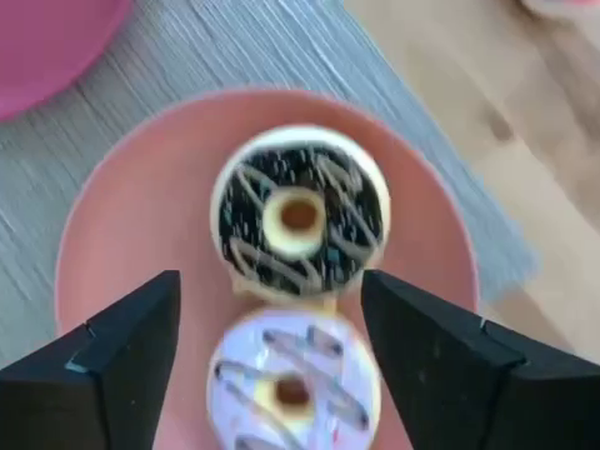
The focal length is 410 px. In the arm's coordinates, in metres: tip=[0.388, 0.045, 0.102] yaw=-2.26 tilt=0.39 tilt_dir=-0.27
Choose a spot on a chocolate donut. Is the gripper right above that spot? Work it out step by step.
Chocolate donut: pixel (300, 225)
Spot straight below the gripper: (293, 266)
Gap right in the picture ≈ 0.003 m
Gap up in the picture ≈ 0.018 m
Picture right, in the arm's axes = (cos(yaw), sin(yaw)) = (cos(-2.26), sin(-2.26)) = (-0.636, -0.772)
Picture up, in the arm's axes = (-sin(yaw), cos(yaw)) = (0.772, -0.636)
Move = gap right × picture right + gap up × picture up = 0.003 × (-0.636, -0.772) + 0.018 × (0.772, -0.636) = (0.012, -0.014) m
Goal = tip + move = (0.388, 0.045) + (0.012, -0.014) = (0.400, 0.031) m
Length of the move = √(0.012² + (-0.014)²) = 0.018 m
Lined up (within 0.02 m)? 0.018 < 0.02, so yes
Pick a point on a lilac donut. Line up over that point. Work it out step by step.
Lilac donut: pixel (293, 388)
Spot straight below the gripper: (293, 266)
Gap right in the picture ≈ 0.000 m
Gap up in the picture ≈ -0.054 m
Picture right, in the arm's axes = (cos(yaw), sin(yaw)) = (cos(-2.26), sin(-2.26)) = (-0.636, -0.772)
Picture up, in the arm's axes = (-sin(yaw), cos(yaw)) = (0.772, -0.636)
Move = gap right × picture right + gap up × picture up = 0.000 × (-0.636, -0.772) + (-0.054) × (0.772, -0.636) = (-0.042, 0.034) m
Goal = tip + move = (0.388, 0.045) + (-0.042, 0.034) = (0.346, 0.079) m
Length of the move = √((-0.042)² + 0.034²) = 0.054 m
Lined up already (within 0.02 m)? 0.054 ≥ 0.02, so no
